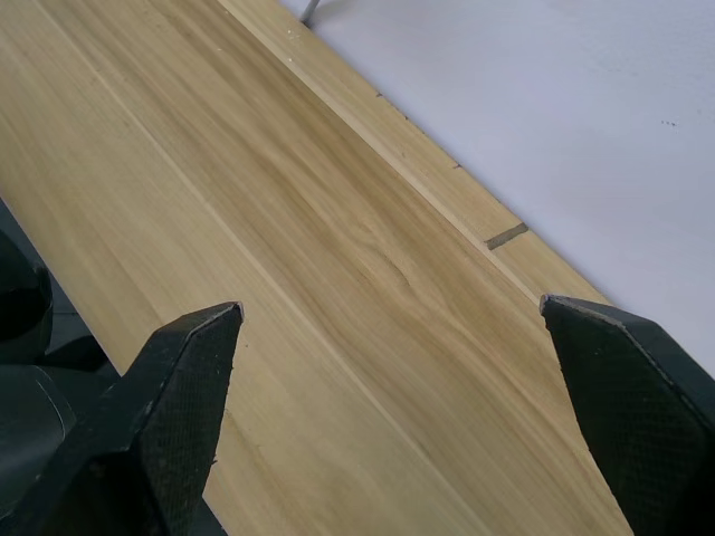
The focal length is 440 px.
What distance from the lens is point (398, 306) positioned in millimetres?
266

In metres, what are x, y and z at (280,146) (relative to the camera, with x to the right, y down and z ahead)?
(-0.056, -0.086, 0.311)

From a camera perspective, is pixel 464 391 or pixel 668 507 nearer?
pixel 668 507

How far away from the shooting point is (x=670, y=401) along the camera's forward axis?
0.063 meters

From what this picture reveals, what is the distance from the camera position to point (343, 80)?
1.179 ft

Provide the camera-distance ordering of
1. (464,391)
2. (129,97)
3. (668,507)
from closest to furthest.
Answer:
(668,507), (464,391), (129,97)

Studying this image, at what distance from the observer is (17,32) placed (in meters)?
0.327

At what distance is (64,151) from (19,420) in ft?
0.578

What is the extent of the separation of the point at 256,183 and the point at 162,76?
0.420 ft

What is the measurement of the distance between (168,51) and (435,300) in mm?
287

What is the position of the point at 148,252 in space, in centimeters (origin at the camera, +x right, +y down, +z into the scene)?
(-12.5, -0.9, 25.8)

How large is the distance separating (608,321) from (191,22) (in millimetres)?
406

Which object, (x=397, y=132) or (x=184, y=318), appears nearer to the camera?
(x=184, y=318)

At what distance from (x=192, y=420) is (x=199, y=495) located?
0.013 metres

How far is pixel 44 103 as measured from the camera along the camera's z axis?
11.82 inches

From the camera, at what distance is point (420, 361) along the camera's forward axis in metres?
0.251

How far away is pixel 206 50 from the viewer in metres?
0.352

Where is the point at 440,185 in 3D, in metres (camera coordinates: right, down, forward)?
(0.060, -0.060, 0.322)

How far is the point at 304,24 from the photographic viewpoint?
1.295 ft

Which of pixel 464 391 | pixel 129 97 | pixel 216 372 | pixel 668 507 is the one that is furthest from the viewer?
pixel 129 97

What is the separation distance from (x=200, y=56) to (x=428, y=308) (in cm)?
27.1

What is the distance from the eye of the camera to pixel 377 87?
36.8 cm

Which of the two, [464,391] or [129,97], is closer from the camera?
[464,391]
